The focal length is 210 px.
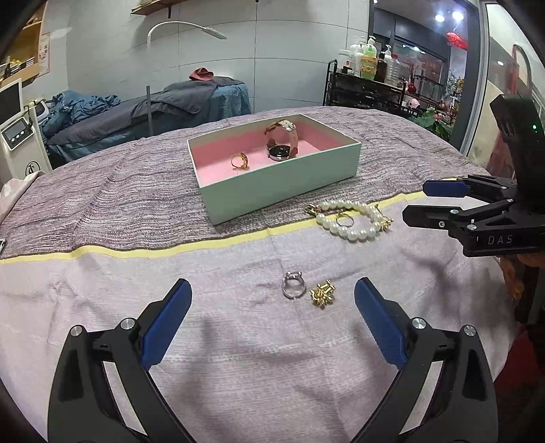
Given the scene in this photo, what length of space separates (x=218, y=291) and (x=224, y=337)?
40mm

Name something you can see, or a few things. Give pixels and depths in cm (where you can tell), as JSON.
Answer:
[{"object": "pale sheet", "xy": [238, 341], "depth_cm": 11.8}, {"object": "silver ring", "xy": [293, 285]}, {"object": "watch", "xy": [282, 140]}, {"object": "pearl bracelet", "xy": [347, 218]}, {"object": "gold ring", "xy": [239, 161]}]

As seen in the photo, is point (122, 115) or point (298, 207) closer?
point (298, 207)

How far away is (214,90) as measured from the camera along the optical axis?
77.1cm

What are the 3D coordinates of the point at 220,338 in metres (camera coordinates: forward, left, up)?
(0.119, 0.034, -0.078)

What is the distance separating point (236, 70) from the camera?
3.813ft

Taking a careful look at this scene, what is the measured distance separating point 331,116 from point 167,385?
1.812 ft

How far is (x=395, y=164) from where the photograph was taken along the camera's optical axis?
281 mm

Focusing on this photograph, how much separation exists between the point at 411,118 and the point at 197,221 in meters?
2.576

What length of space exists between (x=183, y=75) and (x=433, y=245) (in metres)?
1.727

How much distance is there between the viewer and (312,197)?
23.7 centimetres

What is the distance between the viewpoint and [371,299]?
91 millimetres

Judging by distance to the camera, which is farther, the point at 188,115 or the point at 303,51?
the point at 303,51

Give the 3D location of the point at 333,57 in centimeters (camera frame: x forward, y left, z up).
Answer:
(101.2, -40.3, 105.7)

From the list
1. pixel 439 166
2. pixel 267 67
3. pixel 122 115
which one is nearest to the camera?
pixel 439 166

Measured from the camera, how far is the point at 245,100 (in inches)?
40.78

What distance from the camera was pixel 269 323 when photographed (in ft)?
0.427

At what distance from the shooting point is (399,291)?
0.136 metres
